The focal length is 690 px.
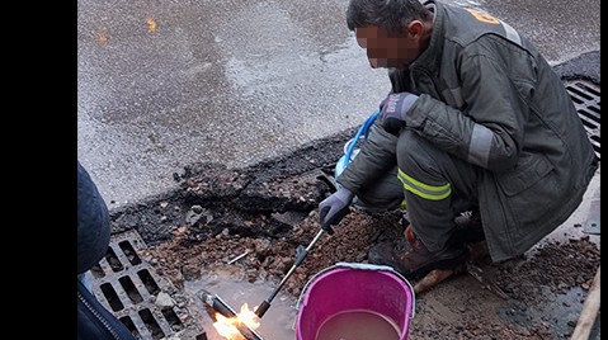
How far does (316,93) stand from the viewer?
5.21 meters

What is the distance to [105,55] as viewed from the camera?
5.75 m

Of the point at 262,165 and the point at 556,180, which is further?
the point at 262,165

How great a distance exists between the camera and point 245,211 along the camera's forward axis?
4.00m

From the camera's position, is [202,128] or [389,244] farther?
[202,128]

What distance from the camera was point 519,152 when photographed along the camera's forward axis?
3147 millimetres

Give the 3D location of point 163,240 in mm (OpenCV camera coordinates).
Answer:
(-775, 389, 3851)

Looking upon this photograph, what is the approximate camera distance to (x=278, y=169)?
433cm

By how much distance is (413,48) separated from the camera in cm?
318

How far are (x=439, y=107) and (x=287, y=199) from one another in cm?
120

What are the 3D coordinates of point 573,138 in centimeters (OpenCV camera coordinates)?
(132, -15, 331)

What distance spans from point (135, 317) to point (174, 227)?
2.23 ft

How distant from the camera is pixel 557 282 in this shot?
3552 millimetres

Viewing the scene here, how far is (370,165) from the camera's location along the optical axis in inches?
140

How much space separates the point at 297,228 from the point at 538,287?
1.33m

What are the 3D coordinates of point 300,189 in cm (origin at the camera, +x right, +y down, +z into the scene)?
(-2, 12, 407)

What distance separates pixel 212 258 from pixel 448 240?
50.1 inches

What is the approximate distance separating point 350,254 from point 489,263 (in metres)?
0.75

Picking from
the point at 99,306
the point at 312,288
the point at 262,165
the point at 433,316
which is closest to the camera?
the point at 99,306

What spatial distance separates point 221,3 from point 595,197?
158 inches

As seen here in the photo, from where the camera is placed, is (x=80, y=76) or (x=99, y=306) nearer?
(x=99, y=306)

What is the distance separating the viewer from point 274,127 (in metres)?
4.81

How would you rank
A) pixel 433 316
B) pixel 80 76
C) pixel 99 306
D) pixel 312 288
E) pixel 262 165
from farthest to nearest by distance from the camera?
pixel 80 76, pixel 262 165, pixel 433 316, pixel 312 288, pixel 99 306
